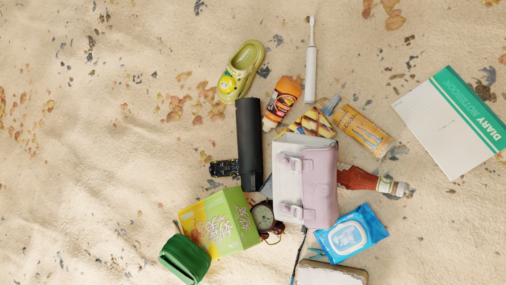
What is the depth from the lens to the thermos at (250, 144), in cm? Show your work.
Edge pixels: (247, 97), (251, 192)
Actual size parallel to the image plane ≈ 24.7 cm
Size in the image = √((251 - 247)² + (192 - 97)²) = 95 px
Focal length ≈ 360 px
Depth = focal length × actual size / size in the image = 360 × 24.7 / 95 = 93.6 cm
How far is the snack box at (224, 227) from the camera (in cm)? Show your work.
Edge pixels: (183, 233), (249, 208)
Actual size parallel to the image plane ≈ 18.4 cm
Size in the image = √((249 - 183)² + (233 - 208)²) = 71 px
Depth = focal length × actual size / size in the image = 360 × 18.4 / 71 = 93.3 cm
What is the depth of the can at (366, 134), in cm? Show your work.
Edge pixels: (336, 110), (388, 150)
Actual size parallel to the image plane ≈ 15.1 cm
Size in the image = √((388 - 336)² + (150 - 110)²) = 66 px
Depth = focal length × actual size / size in the image = 360 × 15.1 / 66 = 82.4 cm
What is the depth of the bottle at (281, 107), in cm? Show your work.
Edge pixels: (297, 82), (262, 130)
Actual size parallel to the image plane ≈ 15.1 cm
Size in the image = √((297 - 262)² + (130 - 82)²) = 59 px
Depth = focal length × actual size / size in the image = 360 × 15.1 / 59 = 92.1 cm
